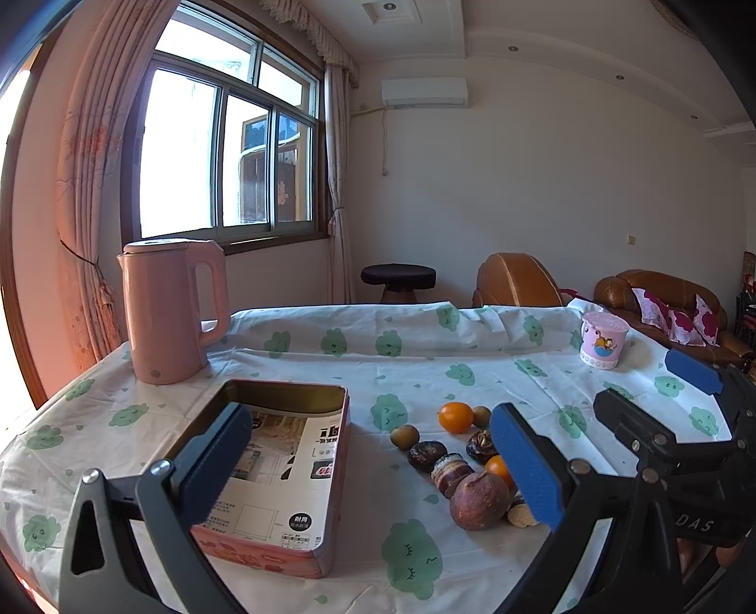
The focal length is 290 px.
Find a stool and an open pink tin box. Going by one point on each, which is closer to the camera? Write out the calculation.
Stool: pixel (398, 279), depth ≈ 212.2 cm
Open pink tin box: pixel (279, 473), depth ≈ 23.9 cm
Depths: 23.9 < 212.2
Answer: open pink tin box
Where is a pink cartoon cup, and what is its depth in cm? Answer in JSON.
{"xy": [603, 345], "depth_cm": 39.0}
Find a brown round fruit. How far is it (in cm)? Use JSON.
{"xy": [478, 499], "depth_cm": 16.8}
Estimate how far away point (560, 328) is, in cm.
49.9
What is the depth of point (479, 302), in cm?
205.4
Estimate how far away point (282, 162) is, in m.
1.835
